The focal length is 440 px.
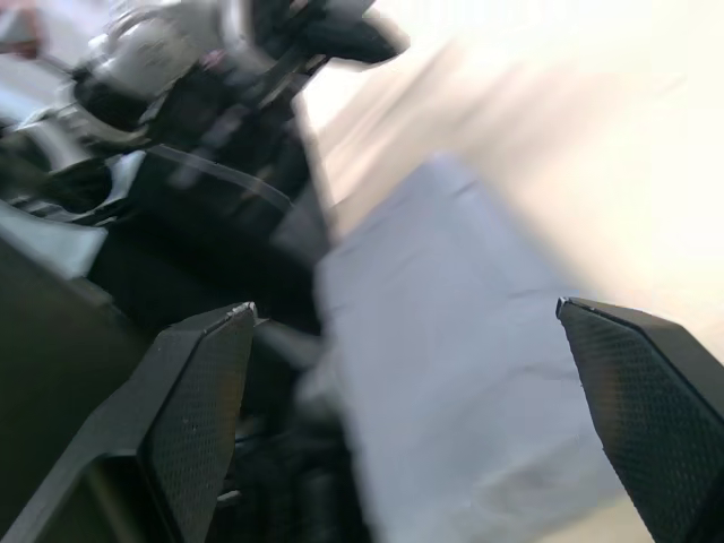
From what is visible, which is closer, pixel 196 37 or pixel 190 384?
pixel 190 384

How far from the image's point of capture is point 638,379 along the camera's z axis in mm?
72

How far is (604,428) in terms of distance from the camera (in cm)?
8.4

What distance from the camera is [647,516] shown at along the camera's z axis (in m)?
0.07

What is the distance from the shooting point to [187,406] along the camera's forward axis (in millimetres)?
65

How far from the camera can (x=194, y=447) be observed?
0.07m

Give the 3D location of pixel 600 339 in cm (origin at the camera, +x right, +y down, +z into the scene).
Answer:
(4.6, 1.3, 8.5)

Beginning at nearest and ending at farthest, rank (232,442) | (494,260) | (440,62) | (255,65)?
1. (232,442)
2. (494,260)
3. (255,65)
4. (440,62)

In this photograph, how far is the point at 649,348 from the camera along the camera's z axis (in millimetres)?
69

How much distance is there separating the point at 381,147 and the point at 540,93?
16.8 cm

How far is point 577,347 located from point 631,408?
0.02 meters

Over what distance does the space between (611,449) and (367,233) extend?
0.708 ft

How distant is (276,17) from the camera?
27.8cm

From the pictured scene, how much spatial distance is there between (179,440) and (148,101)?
34.6 cm

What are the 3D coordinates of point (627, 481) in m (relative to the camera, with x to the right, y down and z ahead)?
(0.046, 0.036, 0.076)

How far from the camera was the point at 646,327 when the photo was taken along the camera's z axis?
7.3 cm

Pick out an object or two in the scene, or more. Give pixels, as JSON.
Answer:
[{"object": "case lid", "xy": [451, 341]}]

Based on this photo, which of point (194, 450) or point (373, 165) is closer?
point (194, 450)
